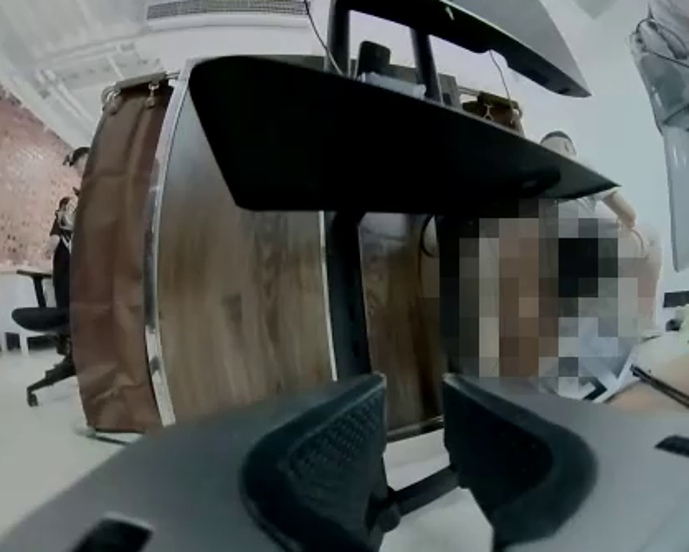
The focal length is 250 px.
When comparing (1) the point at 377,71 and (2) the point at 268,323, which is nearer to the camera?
(1) the point at 377,71

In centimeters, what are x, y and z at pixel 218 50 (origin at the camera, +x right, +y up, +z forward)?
(-133.6, 203.3, 179.2)

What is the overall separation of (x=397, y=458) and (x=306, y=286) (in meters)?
0.43

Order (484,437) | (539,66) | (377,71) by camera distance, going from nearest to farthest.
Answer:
1. (484,437)
2. (377,71)
3. (539,66)

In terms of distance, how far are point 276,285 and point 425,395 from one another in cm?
40.3

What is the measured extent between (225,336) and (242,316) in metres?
0.05

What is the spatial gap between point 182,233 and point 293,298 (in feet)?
0.92

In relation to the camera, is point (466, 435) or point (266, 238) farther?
point (266, 238)

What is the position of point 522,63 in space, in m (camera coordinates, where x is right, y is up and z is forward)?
(0.448, 0.578, 0.410)

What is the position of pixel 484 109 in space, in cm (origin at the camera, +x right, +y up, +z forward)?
(41.9, 52.8, 59.2)

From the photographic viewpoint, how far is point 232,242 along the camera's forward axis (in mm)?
528

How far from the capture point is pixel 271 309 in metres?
0.52

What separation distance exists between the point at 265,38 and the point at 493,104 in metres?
2.41

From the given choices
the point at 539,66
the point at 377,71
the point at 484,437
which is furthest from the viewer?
the point at 539,66

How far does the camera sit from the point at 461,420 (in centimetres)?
8.4

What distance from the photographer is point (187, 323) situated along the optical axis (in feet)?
1.65

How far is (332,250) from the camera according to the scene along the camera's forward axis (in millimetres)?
391

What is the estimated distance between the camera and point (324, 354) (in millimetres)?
521

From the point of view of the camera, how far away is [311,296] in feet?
1.74

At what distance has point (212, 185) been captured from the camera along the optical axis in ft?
1.75

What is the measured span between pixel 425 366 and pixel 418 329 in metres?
0.09

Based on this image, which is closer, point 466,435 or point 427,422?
point 466,435

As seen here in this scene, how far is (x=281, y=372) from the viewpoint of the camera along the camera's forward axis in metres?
0.51
